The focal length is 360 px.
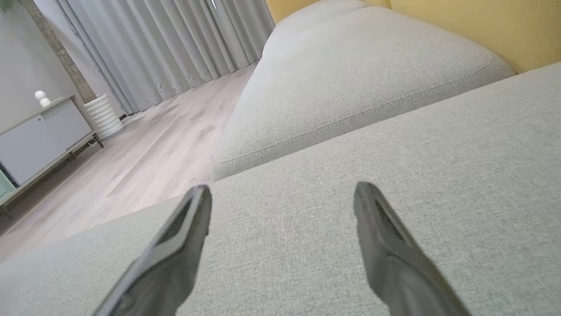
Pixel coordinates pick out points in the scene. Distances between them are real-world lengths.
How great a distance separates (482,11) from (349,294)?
653mm

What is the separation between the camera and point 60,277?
0.394 m

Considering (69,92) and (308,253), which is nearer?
(308,253)

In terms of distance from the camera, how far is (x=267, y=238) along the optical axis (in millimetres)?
299

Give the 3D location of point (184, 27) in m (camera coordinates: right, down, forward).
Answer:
(-0.969, -1.307, 3.607)

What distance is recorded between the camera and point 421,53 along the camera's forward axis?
0.661 metres

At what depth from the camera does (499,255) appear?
20.2 centimetres

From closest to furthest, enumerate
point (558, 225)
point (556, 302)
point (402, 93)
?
1. point (556, 302)
2. point (558, 225)
3. point (402, 93)

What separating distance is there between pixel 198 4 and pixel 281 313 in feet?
12.270

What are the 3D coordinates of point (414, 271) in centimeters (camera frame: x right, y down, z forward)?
(2.8, 2.4, 7.4)

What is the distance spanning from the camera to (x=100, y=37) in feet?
12.049

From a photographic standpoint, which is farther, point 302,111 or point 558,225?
point 302,111

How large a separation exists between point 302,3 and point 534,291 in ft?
9.022

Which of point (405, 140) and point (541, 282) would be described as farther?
point (405, 140)

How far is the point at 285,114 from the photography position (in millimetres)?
671

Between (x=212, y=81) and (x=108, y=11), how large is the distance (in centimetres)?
122.4

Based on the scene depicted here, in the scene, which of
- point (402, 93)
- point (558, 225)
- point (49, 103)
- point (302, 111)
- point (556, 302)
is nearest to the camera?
point (556, 302)

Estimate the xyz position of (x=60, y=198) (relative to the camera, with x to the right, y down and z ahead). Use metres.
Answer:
(-1.365, 0.254, 2.182)

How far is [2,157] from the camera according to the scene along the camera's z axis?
6.940 feet

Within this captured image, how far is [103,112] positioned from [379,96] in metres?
3.162

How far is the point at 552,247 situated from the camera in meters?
0.194

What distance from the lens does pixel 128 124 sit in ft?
11.438

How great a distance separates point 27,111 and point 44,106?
0.156 meters
